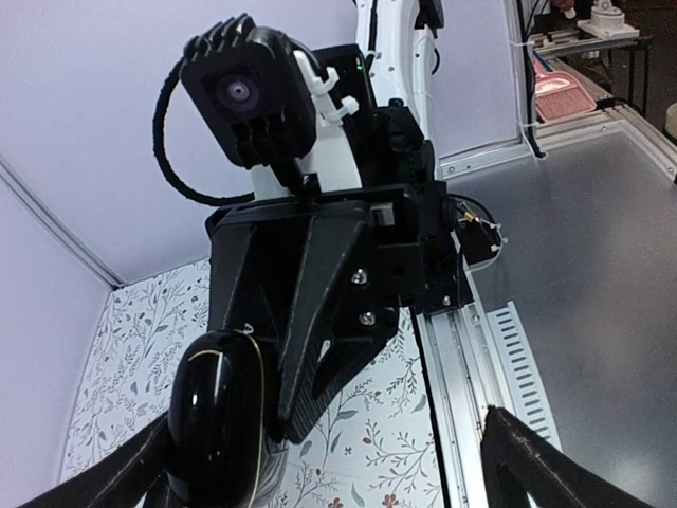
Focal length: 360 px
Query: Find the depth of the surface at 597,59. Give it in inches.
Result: Roughly 31.4 inches.
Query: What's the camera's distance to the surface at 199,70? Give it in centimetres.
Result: Close to 10.1 centimetres.
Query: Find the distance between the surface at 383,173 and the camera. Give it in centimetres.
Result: 25.6 centimetres from the camera.
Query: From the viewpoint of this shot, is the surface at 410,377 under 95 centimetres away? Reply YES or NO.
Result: YES.
